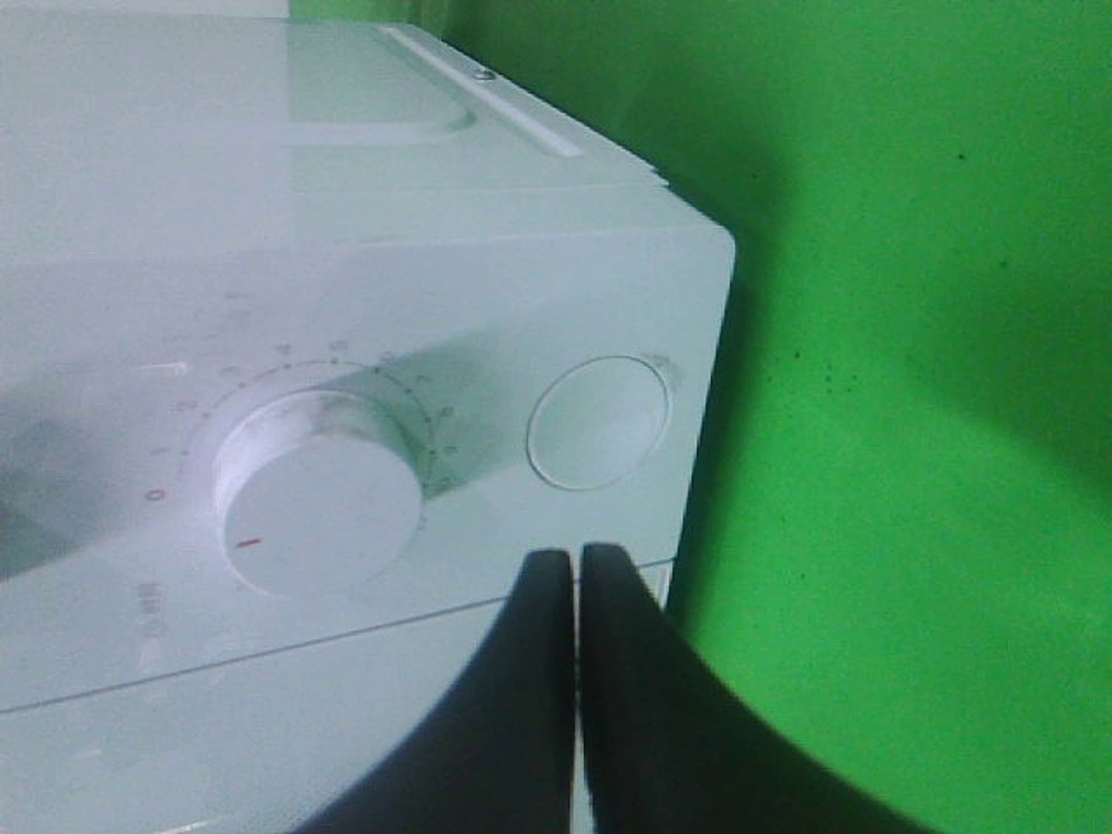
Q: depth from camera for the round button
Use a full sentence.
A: The z-distance from the camera to the round button is 190 mm.
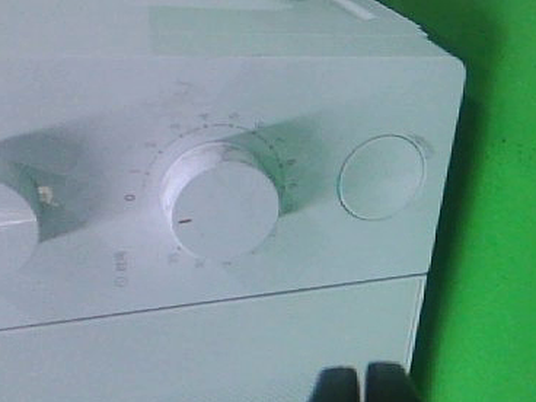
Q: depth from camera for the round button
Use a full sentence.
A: The z-distance from the camera to the round button is 267 mm.
